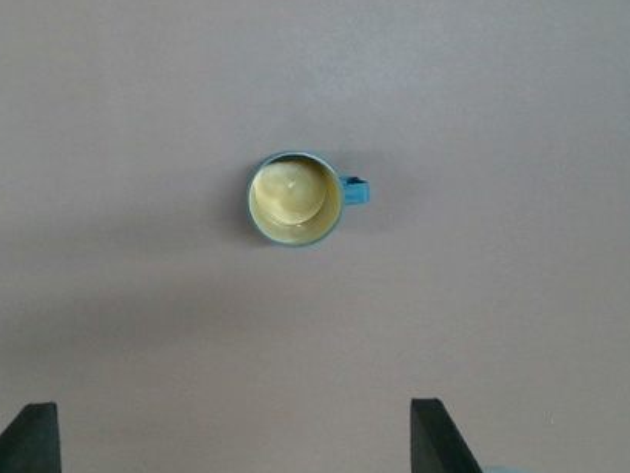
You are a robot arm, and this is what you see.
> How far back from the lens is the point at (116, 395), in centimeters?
Depth: 61.7 cm.
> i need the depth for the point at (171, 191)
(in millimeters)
About 584 mm.
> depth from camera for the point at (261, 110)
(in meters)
About 0.577 m.
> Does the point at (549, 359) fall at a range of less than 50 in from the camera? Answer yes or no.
yes
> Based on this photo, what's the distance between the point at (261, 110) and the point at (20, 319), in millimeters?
Around 324 mm.
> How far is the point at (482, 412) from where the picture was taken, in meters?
It's 0.652 m away.
